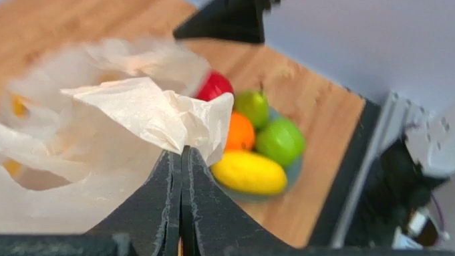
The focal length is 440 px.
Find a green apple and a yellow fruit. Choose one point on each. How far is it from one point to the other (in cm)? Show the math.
Green apple: at (280, 142), depth ≈ 65.9 cm
Yellow fruit: at (247, 172), depth ≈ 62.7 cm
Gap in the image plane ≈ 6.8 cm
Depth gap = 65.9 - 62.7 = 3.2 cm
Distance = √(gap in the image plane² + depth gap²) = √(6.8² + 3.2²) = 7.5 cm
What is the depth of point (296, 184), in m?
0.716
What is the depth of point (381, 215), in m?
0.695
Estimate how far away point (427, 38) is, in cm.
82.1
